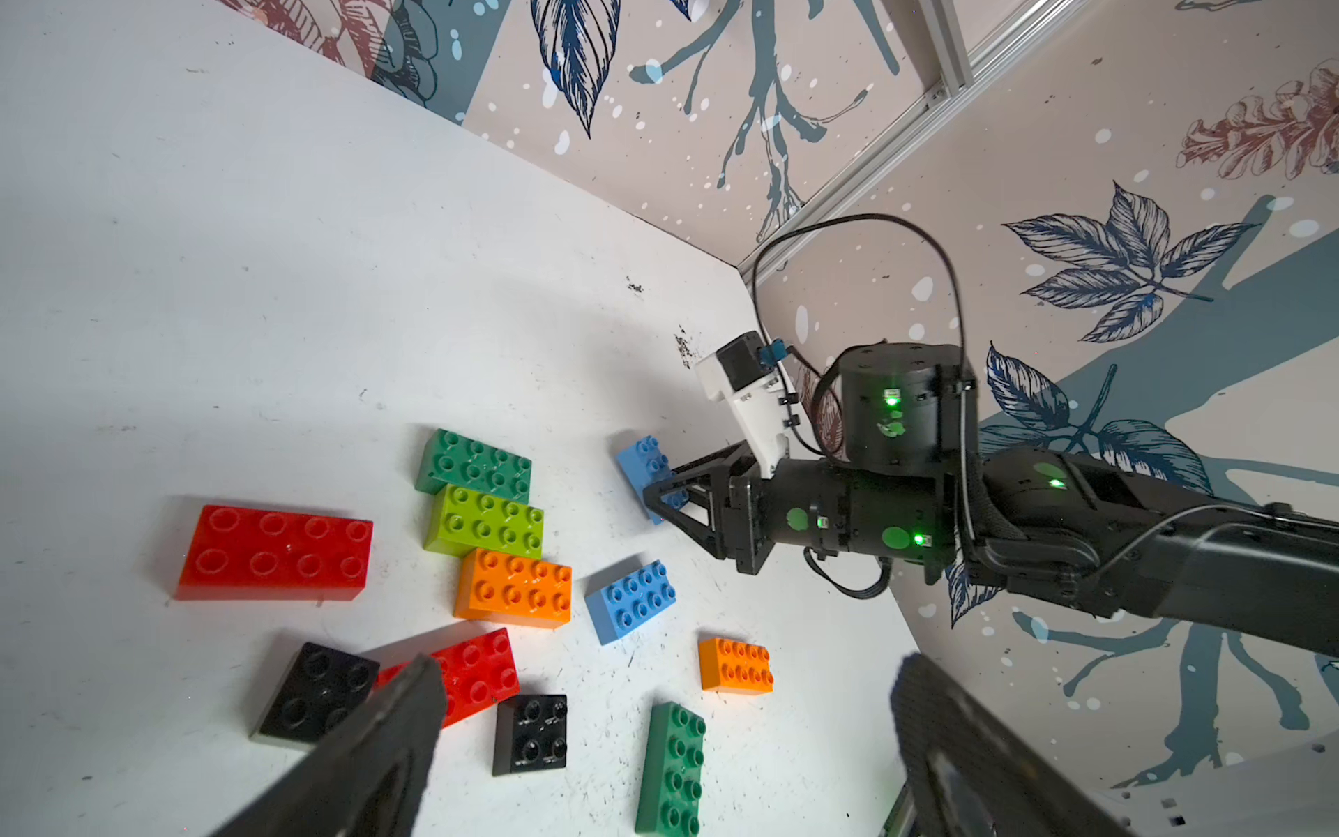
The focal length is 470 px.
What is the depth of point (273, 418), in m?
0.243
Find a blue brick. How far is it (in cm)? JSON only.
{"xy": [621, 605], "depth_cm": 32.0}
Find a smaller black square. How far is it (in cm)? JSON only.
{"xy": [532, 716], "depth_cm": 24.1}
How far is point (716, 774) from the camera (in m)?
0.329
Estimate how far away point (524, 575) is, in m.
0.278
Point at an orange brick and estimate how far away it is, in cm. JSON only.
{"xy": [513, 591], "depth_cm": 26.6}
